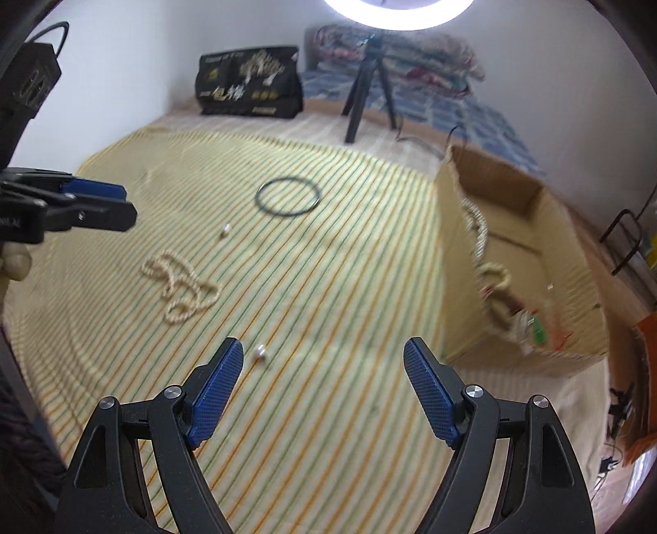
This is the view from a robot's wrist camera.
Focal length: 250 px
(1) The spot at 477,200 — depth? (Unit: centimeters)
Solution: Approx. 28 cm
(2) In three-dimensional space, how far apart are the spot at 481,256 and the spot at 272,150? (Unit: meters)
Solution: Approx. 0.30 m
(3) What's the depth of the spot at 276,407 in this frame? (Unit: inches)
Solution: Approx. 6 in
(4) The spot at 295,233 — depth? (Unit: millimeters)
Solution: Approx. 231 mm
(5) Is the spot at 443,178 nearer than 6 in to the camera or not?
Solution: No
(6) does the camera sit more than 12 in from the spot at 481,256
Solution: No
